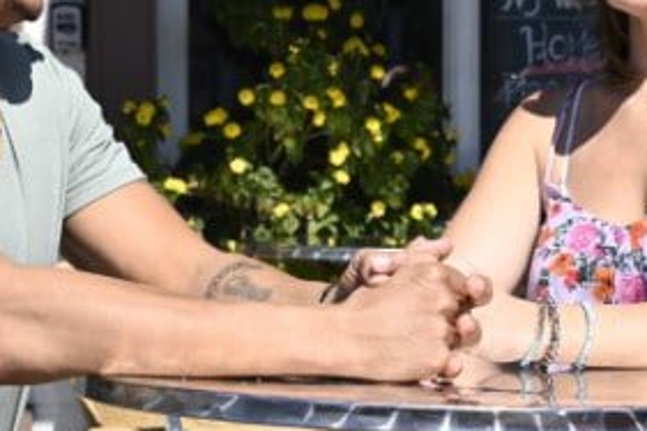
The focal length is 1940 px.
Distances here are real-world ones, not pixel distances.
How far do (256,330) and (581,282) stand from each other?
66cm

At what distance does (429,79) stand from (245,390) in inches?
151

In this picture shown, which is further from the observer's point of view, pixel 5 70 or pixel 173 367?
pixel 5 70

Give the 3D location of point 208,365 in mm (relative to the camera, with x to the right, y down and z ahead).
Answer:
(-121, 157, 2034)

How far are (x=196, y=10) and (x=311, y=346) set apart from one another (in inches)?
150

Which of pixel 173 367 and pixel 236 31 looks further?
pixel 236 31

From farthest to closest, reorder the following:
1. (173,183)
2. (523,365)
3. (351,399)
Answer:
(173,183), (523,365), (351,399)

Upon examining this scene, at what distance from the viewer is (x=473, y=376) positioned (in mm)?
2125

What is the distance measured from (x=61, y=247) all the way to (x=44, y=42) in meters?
2.89

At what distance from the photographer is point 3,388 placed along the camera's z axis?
91.2 inches

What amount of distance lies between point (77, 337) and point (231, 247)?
3234 mm

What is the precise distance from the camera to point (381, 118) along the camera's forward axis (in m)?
5.37

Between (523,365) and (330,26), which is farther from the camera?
(330,26)

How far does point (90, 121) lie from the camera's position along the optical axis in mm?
2568

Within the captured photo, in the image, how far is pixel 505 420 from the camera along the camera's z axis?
1728mm

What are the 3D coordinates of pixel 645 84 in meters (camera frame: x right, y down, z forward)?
(0.46, -0.19, 2.73)

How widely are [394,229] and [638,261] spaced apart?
280cm

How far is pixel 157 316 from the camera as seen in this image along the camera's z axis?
2025 mm

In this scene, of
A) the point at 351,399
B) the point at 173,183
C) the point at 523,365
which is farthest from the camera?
the point at 173,183

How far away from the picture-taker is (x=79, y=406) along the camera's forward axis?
523 cm

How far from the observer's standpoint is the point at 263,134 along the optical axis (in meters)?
5.37

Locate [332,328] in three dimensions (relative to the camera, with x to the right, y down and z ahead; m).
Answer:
(0.01, 0.12, 2.05)

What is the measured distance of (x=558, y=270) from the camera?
2.58 metres
